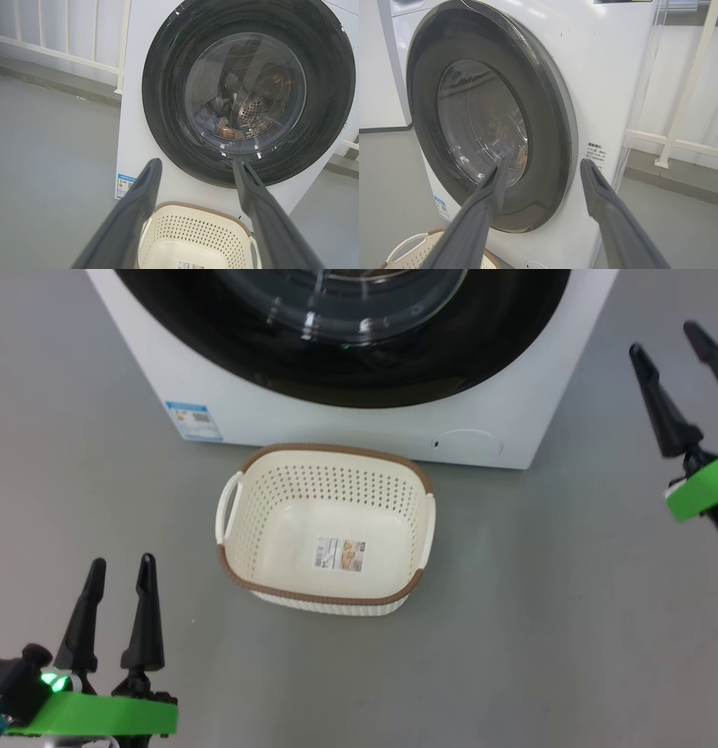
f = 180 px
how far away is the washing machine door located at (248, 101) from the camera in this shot roughly 17.0 inches
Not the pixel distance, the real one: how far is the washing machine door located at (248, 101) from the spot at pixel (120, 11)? roughly 38.6 inches
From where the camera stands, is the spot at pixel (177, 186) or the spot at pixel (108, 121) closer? the spot at pixel (177, 186)
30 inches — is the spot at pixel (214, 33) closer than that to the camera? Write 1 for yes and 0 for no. 1
